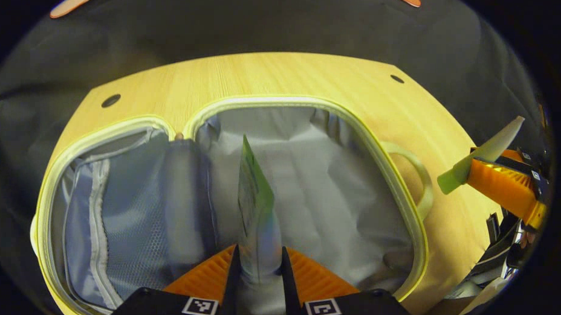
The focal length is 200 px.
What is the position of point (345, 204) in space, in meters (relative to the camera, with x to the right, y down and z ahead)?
(0.080, 0.063, 0.220)

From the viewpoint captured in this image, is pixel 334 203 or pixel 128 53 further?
pixel 128 53

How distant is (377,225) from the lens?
192 millimetres

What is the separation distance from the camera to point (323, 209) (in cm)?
21.5

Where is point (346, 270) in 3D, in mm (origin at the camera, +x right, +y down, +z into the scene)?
(76, 138, 169)

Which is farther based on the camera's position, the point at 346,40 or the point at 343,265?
the point at 346,40

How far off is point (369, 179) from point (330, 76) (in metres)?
0.350

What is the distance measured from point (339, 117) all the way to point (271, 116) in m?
0.094

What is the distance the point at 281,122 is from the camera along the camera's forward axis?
0.862 ft

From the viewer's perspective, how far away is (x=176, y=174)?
16.9 centimetres

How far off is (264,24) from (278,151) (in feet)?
1.309

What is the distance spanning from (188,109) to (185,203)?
23.3 centimetres

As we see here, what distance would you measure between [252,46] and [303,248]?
0.536 meters

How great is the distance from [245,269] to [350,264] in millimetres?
128

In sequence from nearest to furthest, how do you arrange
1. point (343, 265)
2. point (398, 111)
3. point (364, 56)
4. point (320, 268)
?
point (320, 268) → point (343, 265) → point (398, 111) → point (364, 56)

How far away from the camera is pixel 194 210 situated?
0.153m

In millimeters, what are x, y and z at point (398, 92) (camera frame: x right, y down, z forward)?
(359, -225, 474)

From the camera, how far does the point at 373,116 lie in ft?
1.225

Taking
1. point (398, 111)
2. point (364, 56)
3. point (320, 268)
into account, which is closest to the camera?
point (320, 268)

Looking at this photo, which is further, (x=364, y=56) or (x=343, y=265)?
(x=364, y=56)

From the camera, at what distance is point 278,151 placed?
0.855ft

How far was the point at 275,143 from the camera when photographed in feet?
0.878

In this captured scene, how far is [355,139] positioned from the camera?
0.824 feet
